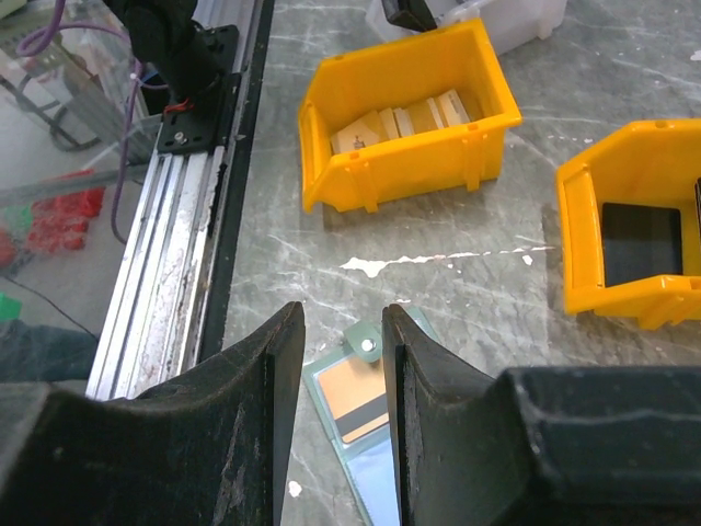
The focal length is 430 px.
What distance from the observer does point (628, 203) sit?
13.32 inches

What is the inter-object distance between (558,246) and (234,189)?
31.1 cm

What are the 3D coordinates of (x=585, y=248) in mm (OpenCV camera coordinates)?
(155, -8, 292)

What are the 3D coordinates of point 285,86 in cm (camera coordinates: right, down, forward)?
(-8.4, -19.9, 49.1)

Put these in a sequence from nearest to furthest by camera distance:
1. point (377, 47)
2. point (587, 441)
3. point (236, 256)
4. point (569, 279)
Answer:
point (587, 441) → point (569, 279) → point (377, 47) → point (236, 256)

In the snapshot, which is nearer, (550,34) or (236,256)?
(236,256)

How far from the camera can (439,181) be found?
0.37 meters

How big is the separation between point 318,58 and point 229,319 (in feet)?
1.05

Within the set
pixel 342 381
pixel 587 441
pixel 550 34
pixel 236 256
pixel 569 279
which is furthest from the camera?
pixel 550 34

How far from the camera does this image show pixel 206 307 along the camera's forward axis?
393mm

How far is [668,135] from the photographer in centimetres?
27.8

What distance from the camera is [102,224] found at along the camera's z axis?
132.3 centimetres

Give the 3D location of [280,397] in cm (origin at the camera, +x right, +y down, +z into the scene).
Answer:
(-2.1, 3.7, 11.5)

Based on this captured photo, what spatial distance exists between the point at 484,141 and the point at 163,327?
0.31 metres

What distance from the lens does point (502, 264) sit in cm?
34.2

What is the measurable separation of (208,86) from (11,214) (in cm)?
136.5

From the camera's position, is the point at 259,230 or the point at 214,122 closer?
the point at 259,230

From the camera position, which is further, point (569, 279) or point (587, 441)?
point (569, 279)

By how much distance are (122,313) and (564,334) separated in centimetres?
38.0

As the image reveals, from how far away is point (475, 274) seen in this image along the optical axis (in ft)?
1.12

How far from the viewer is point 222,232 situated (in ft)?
1.39

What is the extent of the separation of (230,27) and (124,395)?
0.45 metres

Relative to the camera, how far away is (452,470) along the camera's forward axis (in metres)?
0.06
